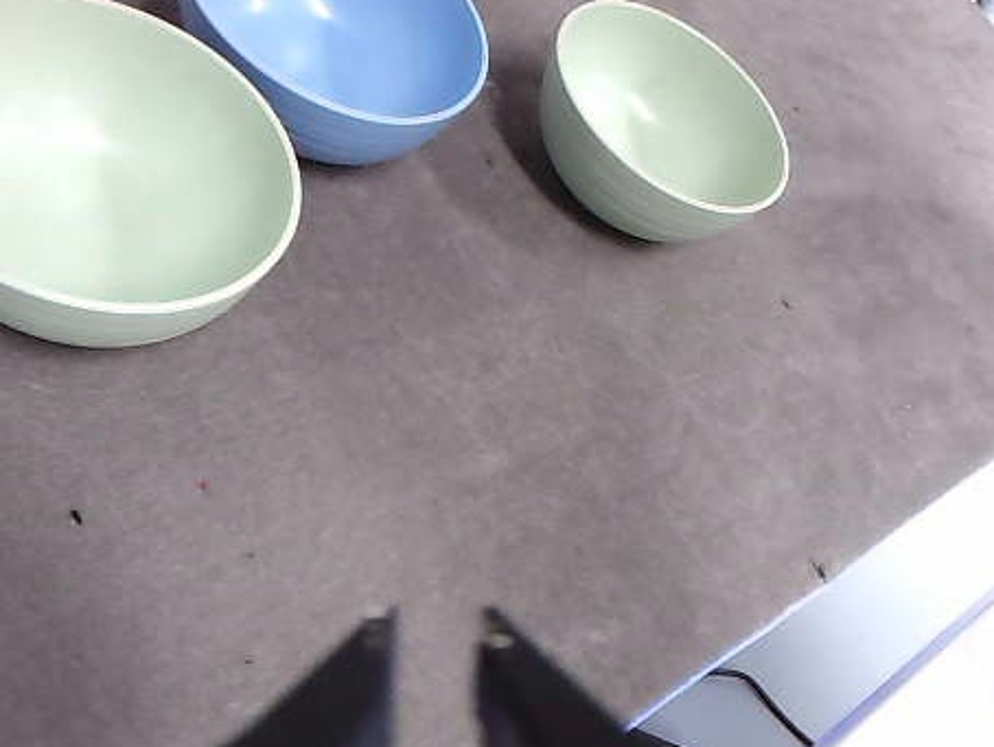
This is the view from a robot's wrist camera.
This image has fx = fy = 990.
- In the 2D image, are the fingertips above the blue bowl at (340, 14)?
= nope
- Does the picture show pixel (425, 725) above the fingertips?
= nope
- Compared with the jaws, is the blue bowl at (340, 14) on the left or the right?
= left
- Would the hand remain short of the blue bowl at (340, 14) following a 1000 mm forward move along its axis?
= nope
